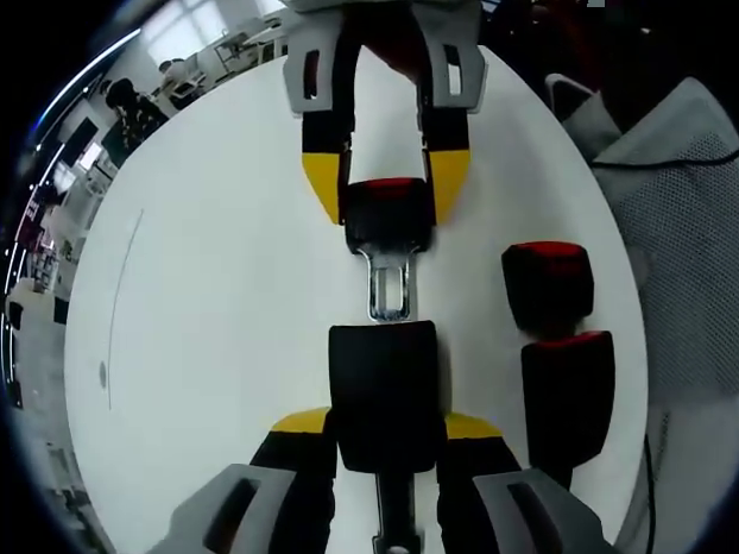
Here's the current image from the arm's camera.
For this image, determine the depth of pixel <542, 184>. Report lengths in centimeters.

It's about 14.8 cm away.

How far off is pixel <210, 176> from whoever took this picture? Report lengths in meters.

Approximately 0.225 m.

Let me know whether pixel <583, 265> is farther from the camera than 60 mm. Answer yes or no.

Yes

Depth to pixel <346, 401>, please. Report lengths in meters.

Somewhere near 0.097 m.

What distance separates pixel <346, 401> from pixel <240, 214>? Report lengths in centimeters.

Straight line: 17.1 cm.

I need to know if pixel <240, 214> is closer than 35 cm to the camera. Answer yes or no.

Yes

